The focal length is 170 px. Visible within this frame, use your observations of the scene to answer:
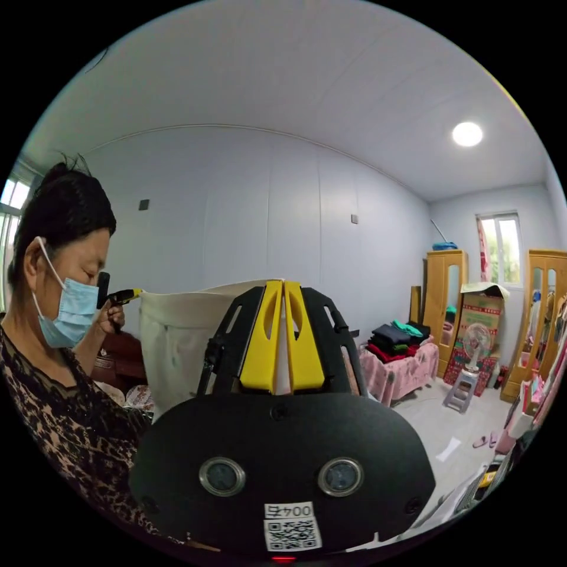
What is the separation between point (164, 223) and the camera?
125.7cm

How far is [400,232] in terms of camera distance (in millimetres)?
2181

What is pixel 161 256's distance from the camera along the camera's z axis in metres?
1.28

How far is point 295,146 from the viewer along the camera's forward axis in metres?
1.59

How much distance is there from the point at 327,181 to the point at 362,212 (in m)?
0.63

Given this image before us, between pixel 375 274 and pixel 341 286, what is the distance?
2.017ft

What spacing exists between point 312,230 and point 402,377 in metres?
2.04

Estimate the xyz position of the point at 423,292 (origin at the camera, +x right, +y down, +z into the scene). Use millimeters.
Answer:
(2629, 93, 2442)

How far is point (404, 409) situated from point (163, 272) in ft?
10.48

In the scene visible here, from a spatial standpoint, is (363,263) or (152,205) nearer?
(152,205)

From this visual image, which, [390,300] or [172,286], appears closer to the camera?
[172,286]

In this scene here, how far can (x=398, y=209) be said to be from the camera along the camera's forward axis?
7.117ft

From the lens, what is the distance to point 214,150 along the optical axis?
131.4cm

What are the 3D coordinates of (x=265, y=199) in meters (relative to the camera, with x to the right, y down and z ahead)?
(-0.175, -0.894, 1.537)

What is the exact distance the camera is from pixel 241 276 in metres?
1.52

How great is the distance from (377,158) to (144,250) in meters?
3.20

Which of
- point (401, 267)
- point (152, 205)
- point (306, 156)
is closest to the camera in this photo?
point (152, 205)

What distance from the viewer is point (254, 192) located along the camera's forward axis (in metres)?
1.50

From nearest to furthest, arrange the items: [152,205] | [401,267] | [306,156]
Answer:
[152,205] → [306,156] → [401,267]

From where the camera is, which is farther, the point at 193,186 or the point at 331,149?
the point at 331,149

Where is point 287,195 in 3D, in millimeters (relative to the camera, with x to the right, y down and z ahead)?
(55, -976, 1607)

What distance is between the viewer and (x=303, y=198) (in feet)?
5.45

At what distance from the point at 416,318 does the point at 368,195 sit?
2248 mm
